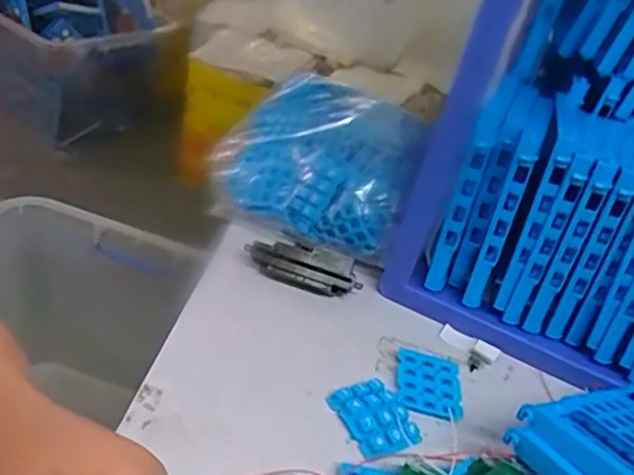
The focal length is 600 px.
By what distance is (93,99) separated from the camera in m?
1.613

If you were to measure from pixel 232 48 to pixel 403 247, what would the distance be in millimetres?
1343

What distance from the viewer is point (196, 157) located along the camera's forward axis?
1.710m

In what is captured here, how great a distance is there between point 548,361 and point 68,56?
149.7cm

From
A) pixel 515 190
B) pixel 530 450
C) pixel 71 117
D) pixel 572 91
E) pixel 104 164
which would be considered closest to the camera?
pixel 530 450

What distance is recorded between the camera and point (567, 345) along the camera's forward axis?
0.538 meters

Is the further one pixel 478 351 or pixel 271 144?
pixel 271 144

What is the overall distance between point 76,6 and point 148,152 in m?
0.441

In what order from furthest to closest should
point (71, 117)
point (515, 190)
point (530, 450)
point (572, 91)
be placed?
point (71, 117) → point (572, 91) → point (515, 190) → point (530, 450)

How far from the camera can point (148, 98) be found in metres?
1.672

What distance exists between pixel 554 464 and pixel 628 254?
189 mm

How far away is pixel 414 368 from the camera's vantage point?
0.493 meters

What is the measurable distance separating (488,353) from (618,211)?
0.518 ft

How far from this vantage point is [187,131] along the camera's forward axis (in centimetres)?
170.1

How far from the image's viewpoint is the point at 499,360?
537 mm

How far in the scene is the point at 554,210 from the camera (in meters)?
0.487

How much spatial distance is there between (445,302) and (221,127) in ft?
3.957

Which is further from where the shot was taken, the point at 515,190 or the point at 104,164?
the point at 104,164

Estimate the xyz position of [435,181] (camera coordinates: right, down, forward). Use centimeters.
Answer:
(10.3, -5.0, 53.3)

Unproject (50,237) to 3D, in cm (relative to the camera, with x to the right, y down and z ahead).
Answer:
(-47.7, -0.1, 106.0)

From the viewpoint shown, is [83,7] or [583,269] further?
[83,7]

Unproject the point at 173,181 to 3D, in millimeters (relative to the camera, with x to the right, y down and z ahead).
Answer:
(-422, -164, 1755)

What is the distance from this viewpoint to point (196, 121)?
5.527ft
